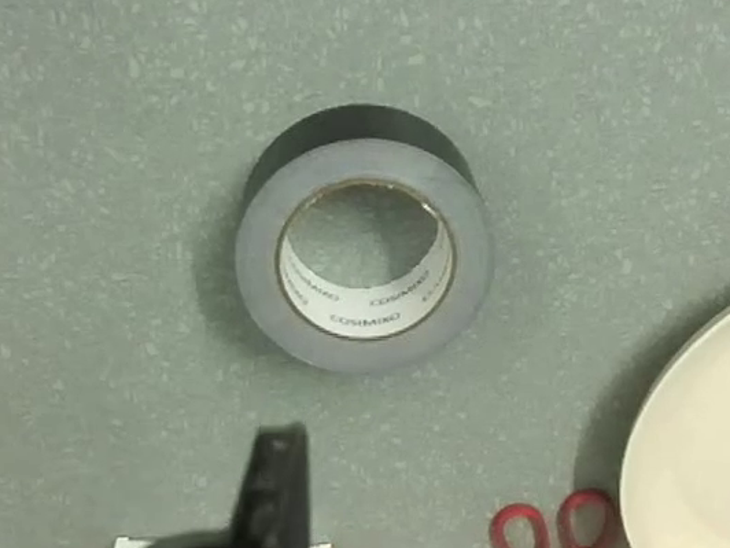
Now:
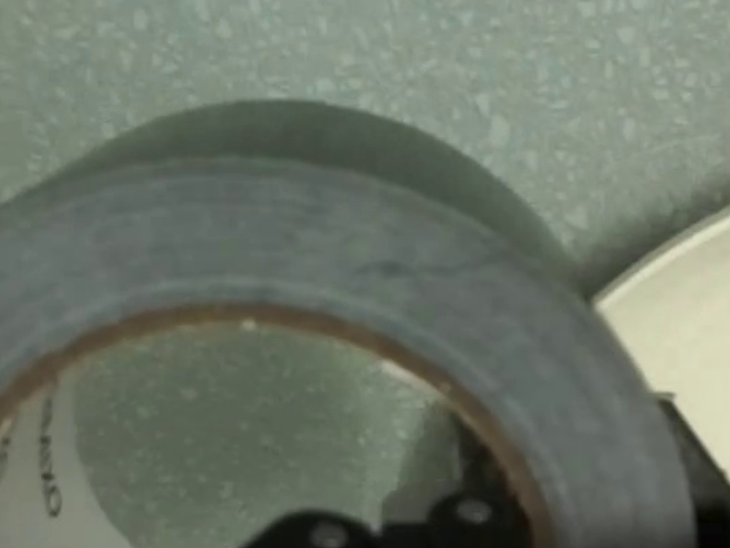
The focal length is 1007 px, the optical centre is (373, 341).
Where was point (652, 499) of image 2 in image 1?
moved
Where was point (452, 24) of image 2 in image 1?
[602, 220]
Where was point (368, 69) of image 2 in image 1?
[561, 244]
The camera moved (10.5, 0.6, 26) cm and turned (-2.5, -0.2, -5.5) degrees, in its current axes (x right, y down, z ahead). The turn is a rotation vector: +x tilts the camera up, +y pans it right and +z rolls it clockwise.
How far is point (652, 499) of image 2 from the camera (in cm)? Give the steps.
Match in image 1: it moved, so can't triangulate
Depth ≈ 13.0 cm
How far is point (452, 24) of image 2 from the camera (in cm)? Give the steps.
Match in image 1: (602, 220)
Lens distortion: small
With the camera's turn undone = (602, 220) rotated by (2.5, 0.2, 5.5) degrees = (620, 198)
Disparity in y = 198 - 24 = 174 px
Pixels from centre = 198 - 341 = -143 px
Depth = (focal length * move down - pixels from centre * move ahead) / disparity = (1007 * 0.6 - (-143) * 26) / 174 = (604.2 - (-3718)) / 174 = 4322.2 / 174 = 24.8 cm
